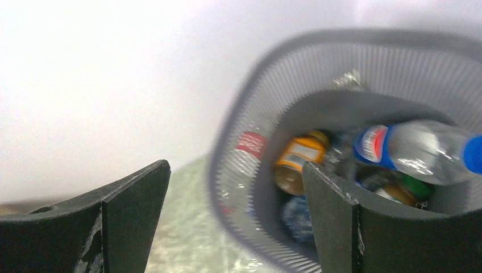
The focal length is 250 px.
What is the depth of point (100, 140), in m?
0.49
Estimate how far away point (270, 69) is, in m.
0.30
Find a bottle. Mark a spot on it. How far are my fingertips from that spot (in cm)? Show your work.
Where the fingertips would meet: pixel (235, 166), depth ≈ 14.9 cm
Bottle: pixel (305, 148), depth ≈ 38.8 cm
Forward = object depth − fingertip depth = 38.8 − 14.9 = 23.9 cm
Right of the fingertips ≈ 10.0 cm
Down from the fingertips ≈ 0.1 cm
Distance = √(forward² + right² + down²) = √(23.9² + 10.0² + 0.1²) = 25.9 cm
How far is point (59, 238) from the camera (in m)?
0.06
